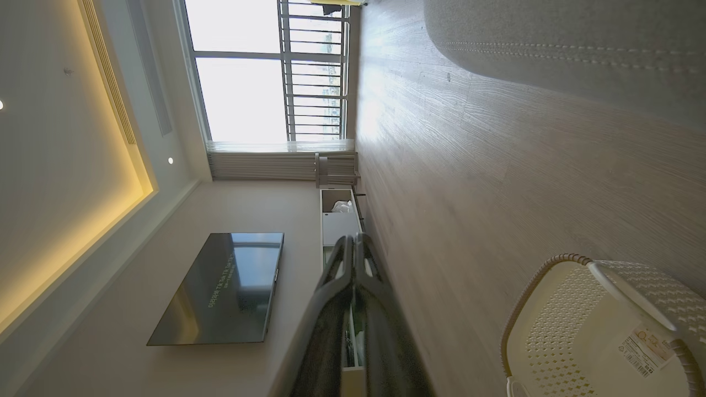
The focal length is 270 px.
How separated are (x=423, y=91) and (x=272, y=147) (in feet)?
8.725

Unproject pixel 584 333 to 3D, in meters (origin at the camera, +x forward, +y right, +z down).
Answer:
(0.430, 0.378, 0.221)

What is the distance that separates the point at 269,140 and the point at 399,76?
2.514m

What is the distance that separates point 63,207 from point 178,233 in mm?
879

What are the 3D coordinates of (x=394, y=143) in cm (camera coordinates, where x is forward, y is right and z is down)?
(174.9, 26.9, -35.2)

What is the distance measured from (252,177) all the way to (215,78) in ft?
4.209

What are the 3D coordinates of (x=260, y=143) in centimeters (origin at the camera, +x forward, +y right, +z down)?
(364.8, -123.4, -73.5)

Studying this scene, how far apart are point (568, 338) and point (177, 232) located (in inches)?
121.38

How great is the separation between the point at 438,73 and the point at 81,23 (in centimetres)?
288.9

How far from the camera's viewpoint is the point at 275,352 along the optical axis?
1.636 meters

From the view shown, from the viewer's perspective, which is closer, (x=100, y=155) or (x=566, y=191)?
(x=566, y=191)

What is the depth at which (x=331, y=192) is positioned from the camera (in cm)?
269.2

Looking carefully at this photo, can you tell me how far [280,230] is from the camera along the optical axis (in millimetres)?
2681

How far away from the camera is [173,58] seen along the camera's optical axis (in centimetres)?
290.2

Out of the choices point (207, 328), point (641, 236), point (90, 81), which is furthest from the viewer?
point (90, 81)

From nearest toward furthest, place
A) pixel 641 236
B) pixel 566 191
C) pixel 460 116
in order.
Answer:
1. pixel 641 236
2. pixel 566 191
3. pixel 460 116

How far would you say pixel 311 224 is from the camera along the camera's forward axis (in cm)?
275.8

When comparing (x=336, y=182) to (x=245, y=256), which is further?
(x=336, y=182)

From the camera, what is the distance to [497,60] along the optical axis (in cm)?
25.1

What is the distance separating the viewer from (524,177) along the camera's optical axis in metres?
0.649

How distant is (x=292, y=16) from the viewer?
303.1 cm

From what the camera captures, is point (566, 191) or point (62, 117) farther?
point (62, 117)

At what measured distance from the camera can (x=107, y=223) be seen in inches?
96.27
